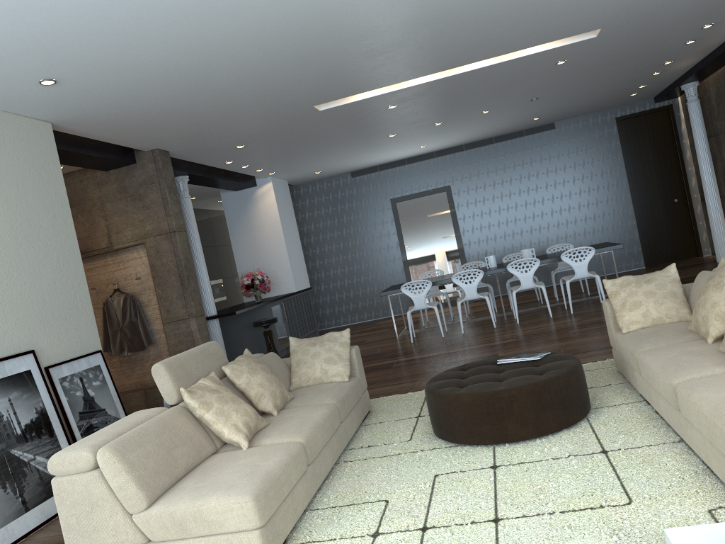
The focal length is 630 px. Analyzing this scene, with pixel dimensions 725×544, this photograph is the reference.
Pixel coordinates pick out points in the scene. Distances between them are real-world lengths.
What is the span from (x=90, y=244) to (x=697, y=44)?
780 cm

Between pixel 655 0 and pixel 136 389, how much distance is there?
683 cm

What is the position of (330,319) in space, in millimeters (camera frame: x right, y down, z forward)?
(-657, 975, 12813)

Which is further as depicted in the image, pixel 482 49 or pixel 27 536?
pixel 482 49

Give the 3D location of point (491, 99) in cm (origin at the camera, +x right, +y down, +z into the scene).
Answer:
(173, -232, 843)

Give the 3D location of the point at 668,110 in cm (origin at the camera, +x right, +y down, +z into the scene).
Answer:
(554, -293, 1137)

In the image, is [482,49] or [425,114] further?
[425,114]

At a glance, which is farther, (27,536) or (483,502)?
(27,536)

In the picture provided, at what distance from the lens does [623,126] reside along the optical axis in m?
11.6

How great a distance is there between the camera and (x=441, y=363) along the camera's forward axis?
22.2 ft

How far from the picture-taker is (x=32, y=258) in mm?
4870

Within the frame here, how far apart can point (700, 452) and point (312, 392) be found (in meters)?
2.61

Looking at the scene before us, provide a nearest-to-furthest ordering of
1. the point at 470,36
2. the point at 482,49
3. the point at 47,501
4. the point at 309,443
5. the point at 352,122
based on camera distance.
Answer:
the point at 309,443 < the point at 47,501 < the point at 470,36 < the point at 482,49 < the point at 352,122

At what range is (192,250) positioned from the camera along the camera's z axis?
8644 millimetres

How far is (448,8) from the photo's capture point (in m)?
4.74

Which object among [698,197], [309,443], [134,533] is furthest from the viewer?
[698,197]

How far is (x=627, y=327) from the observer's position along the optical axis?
4.42 meters

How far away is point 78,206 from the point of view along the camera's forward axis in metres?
7.41

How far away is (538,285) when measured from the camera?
8341 millimetres

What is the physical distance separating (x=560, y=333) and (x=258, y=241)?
232 inches

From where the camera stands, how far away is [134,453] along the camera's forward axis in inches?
118

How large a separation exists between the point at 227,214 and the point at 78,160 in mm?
4675

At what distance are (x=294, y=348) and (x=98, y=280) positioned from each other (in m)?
3.59
